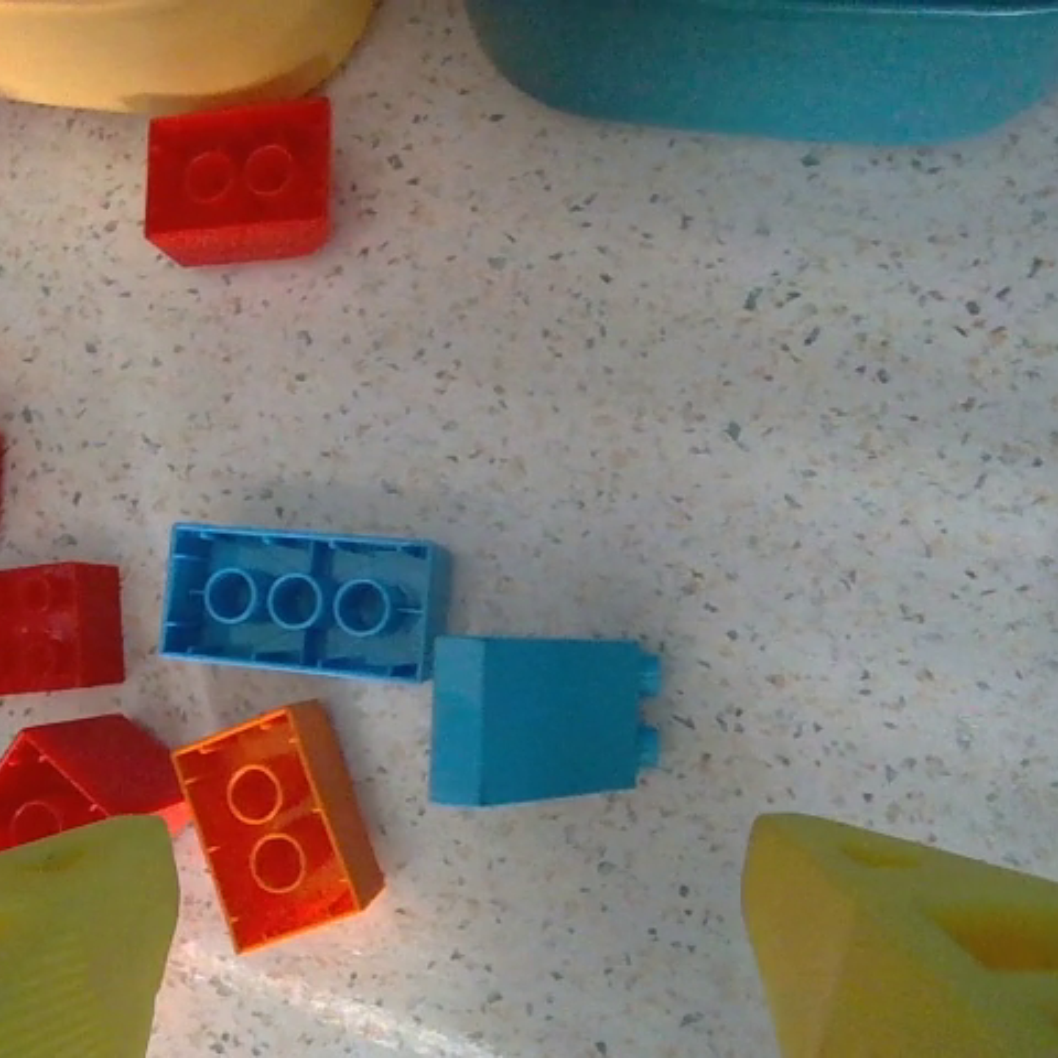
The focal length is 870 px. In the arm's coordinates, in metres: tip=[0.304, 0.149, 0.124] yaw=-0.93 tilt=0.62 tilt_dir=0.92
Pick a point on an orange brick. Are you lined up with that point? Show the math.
Orange brick: at (276, 823)
Where the gripper would land if lowered vertically: (529, 771)
Offset right in the image: about -0.061 m
Offset up in the image: about -0.016 m
Image right, in the arm's axes = (cos(yaw), sin(yaw)) = (cos(-0.93), sin(-0.93)) = (0.598, -0.802)
Image up, in the arm's axes = (-sin(yaw), cos(yaw)) = (0.802, 0.598)
Move = offset right * image right + offset up * image up = -0.061 * (0.598, -0.802) + (-0.016) * (0.802, 0.598) = (-0.049, 0.039) m
New position = tip + move = (0.304, 0.149) + (-0.049, 0.039) = (0.255, 0.188) m
Length of the move = sqrt((-0.049)^2 + 0.039^2) = 0.063 m
Lined up (within 0.02 m)? 0.063 >= 0.02, so no
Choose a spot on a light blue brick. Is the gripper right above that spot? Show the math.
Light blue brick: at (307, 600)
Where the gripper would land if lowered vertically: (529, 771)
Offset right in the image: about -0.055 m
Offset up in the image: about 0.035 m
Image right, in the arm's axes = (cos(yaw), sin(yaw)) = (cos(-0.93), sin(-0.93)) = (0.598, -0.802)
Image up, in the arm's axes = (-sin(yaw), cos(yaw)) = (0.802, 0.598)
Move = offset right * image right + offset up * image up = -0.055 * (0.598, -0.802) + 0.035 * (0.802, 0.598) = (-0.005, 0.065) m
New position = tip + move = (0.304, 0.149) + (-0.005, 0.065) = (0.299, 0.214) m
Length of the move = sqrt((-0.005)^2 + 0.065^2) = 0.065 m
Lined up (within 0.02 m)? 0.065 >= 0.02, so no
